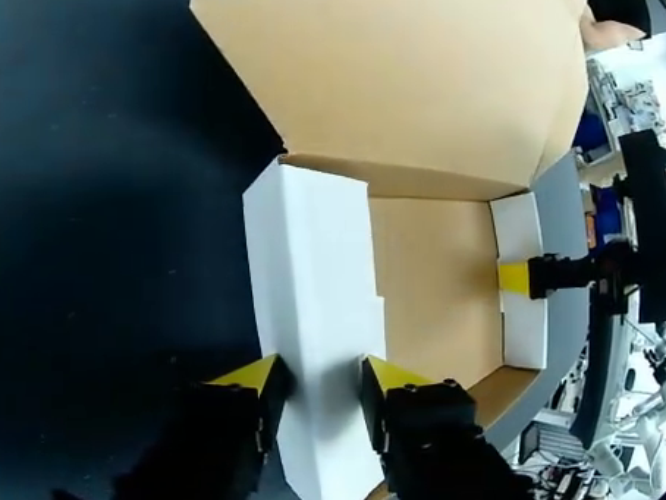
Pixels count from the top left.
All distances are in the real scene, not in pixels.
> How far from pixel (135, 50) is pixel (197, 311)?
About 12.1 centimeters
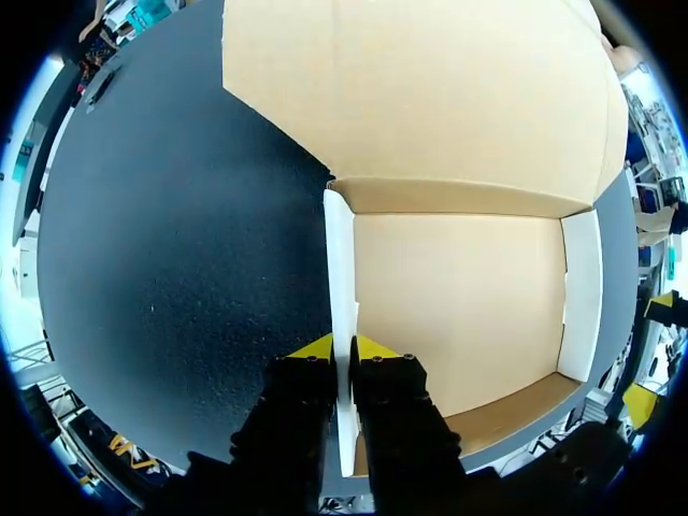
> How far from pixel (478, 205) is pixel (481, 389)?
About 11.8 centimeters
